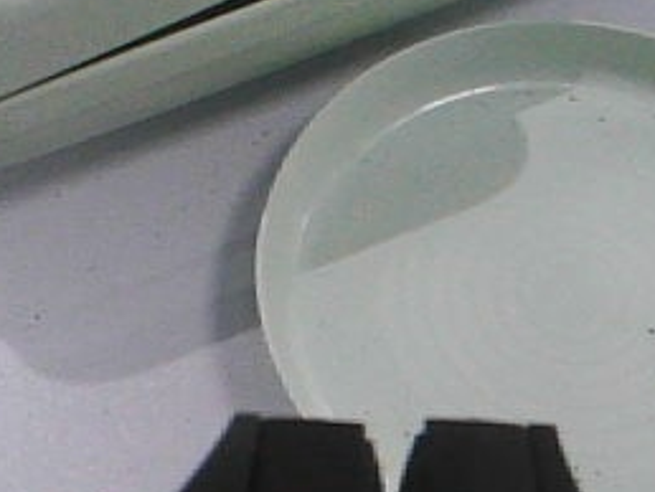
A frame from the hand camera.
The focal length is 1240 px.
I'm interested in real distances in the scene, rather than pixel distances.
From the spot at (384,69) to the spot at (184,115) it is 7 centimetres.
From the spot at (613,138) to the spot at (31,485) it is 20 centimetres.
From the spot at (204,216) to the spot at (448,117) it is 8 centimetres.
From the lens, the spot at (204,216) is about 38 centimetres away.
